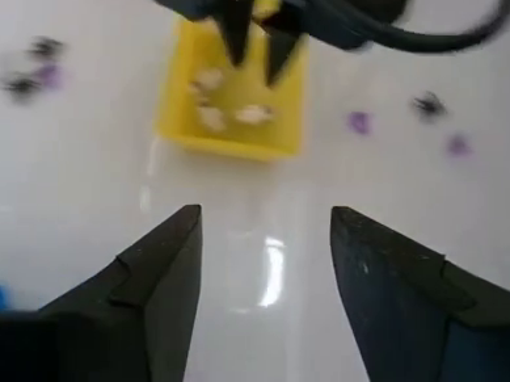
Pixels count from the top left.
fingers to the yellow basket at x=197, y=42 how far
Measure in centimetres. No need to be exact.
About 33 cm.

fingers to the small black spider at x=430, y=108 how far
Measure in centimetres. No need to be exact.
About 37 cm.

fingers to the small purple trinket at x=358, y=118 how far
Measure in centimetres. No need to be exact.
About 32 cm.

